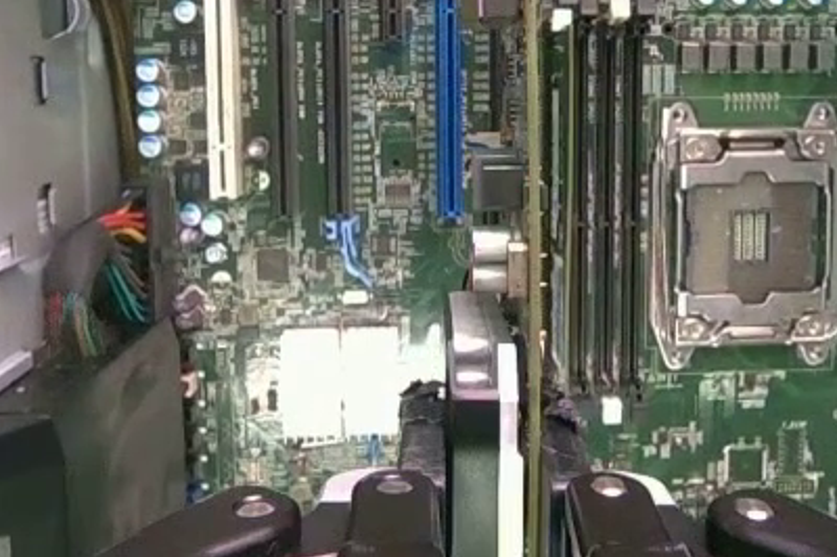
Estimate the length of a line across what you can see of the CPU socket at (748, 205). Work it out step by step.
Physical span ~ 8.3 cm
Edge pixels: (747, 343), (750, 127)
Apparent span = sqrt((750 - 747)**2 + (343 - 127)**2) = 216 px
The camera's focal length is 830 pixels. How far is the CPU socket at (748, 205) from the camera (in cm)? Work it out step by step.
Distance = focal length * physical span / apparent span = 830 * 8.3 / 216 = 31.9 cm
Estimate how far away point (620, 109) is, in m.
0.31
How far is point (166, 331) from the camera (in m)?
0.28
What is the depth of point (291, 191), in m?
0.30
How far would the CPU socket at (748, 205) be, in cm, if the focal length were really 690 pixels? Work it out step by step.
Distance = focal length * physical span / apparent span = 690 * 8.3 / 216 = 26.5 cm
